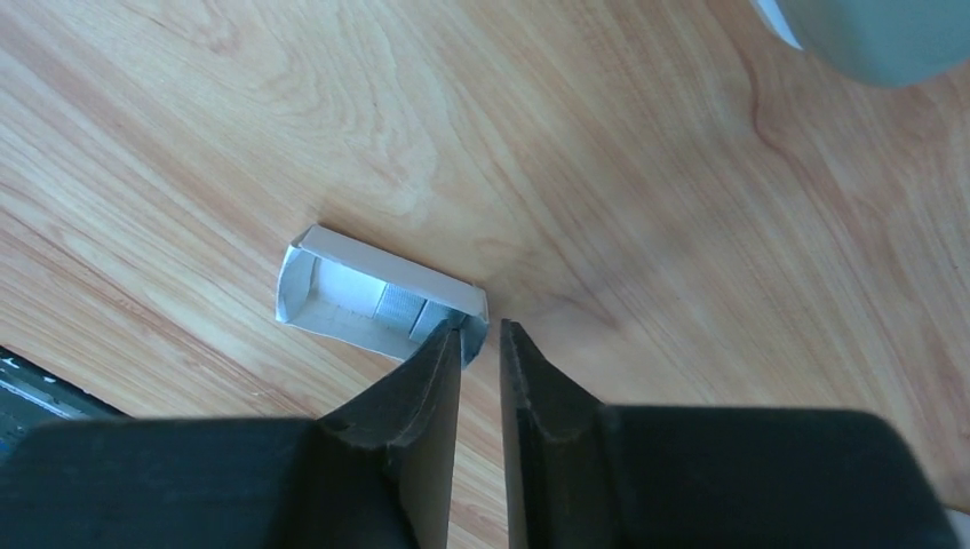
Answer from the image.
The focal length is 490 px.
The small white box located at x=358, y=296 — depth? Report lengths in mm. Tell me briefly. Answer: Approximately 151 millimeters.
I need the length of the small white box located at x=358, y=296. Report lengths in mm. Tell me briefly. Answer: That's around 62 millimeters.
